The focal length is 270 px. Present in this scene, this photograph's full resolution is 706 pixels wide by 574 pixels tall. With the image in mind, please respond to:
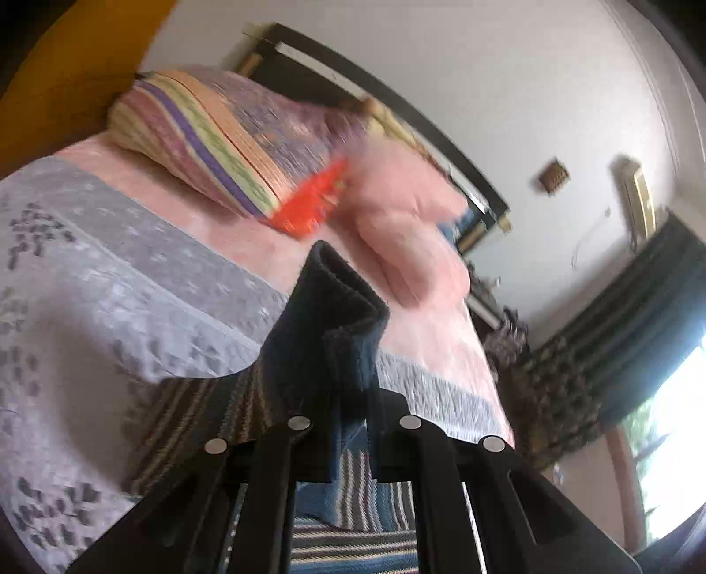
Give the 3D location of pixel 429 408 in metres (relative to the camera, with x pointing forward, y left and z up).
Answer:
(0.608, -0.188, -0.262)

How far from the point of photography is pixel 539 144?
4.299 ft

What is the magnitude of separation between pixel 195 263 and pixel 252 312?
14.2 cm

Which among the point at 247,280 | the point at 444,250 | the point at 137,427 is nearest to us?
the point at 137,427

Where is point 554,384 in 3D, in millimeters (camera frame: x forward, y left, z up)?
(1958, -1912, -794)

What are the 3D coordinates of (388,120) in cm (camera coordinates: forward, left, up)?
(81.2, -12.7, 64.3)

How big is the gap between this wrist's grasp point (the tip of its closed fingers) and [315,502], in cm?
29.8

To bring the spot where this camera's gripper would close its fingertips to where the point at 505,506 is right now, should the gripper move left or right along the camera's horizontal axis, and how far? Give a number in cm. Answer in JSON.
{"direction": "right", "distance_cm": 3.5}

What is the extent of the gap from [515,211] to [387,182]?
1385mm

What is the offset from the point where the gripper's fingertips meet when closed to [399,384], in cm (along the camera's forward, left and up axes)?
(46.8, -10.9, -15.9)

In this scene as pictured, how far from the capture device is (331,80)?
113.1cm

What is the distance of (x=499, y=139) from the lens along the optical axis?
134.0cm

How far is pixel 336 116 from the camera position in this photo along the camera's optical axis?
688mm

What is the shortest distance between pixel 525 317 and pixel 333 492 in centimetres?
262.2

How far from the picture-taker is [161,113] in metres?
0.376

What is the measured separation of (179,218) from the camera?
0.462 metres

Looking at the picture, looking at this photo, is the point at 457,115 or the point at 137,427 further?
the point at 457,115

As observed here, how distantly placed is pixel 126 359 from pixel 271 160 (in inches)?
18.08

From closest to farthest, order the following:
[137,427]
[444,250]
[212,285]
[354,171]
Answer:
1. [137,427]
2. [212,285]
3. [354,171]
4. [444,250]

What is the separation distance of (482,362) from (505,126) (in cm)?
147.2

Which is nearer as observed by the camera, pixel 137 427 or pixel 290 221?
pixel 137 427

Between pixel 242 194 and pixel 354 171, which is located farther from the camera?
pixel 354 171

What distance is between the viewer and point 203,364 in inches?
13.38

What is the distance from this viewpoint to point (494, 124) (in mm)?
1279

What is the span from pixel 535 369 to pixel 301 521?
8.966ft

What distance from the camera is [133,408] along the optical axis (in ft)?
0.755

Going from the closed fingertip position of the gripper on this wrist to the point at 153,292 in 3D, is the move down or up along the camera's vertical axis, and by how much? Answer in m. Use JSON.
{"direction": "up", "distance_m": 0.048}
